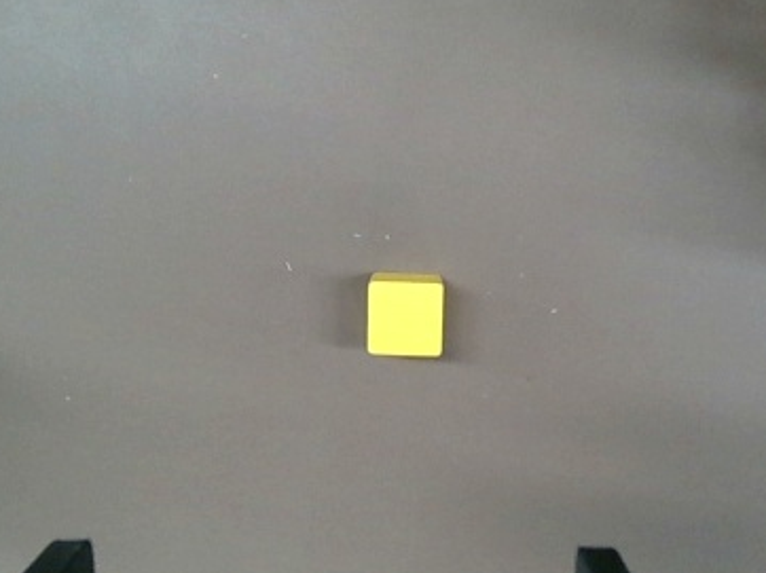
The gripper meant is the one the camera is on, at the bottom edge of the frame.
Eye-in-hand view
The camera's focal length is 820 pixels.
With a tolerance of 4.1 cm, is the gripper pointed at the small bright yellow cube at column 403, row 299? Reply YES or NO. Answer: YES
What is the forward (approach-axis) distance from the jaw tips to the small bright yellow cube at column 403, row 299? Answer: Something like 37.8 cm.
